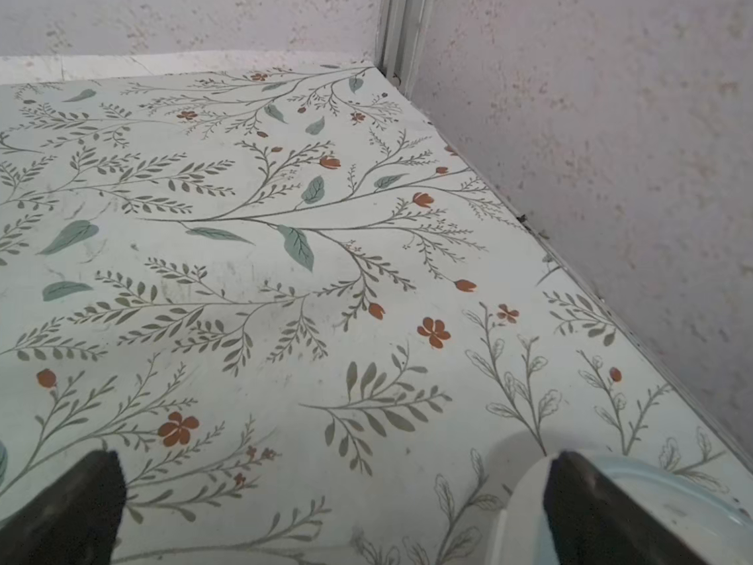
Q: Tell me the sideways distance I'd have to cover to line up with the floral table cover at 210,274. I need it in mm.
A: Left 72 mm
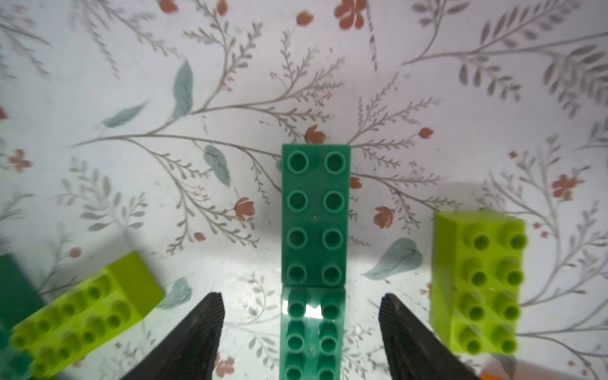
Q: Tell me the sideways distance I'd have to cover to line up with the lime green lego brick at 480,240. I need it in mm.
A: Right 82 mm
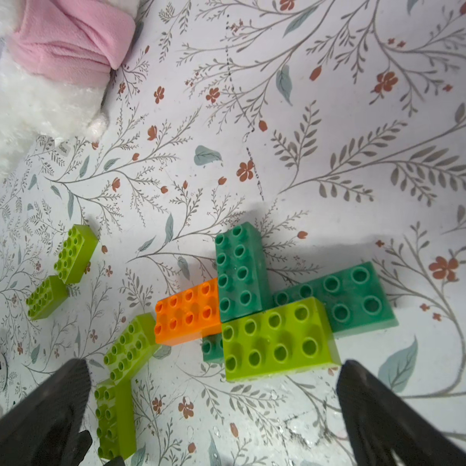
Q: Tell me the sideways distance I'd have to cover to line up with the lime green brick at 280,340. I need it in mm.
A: Right 36 mm
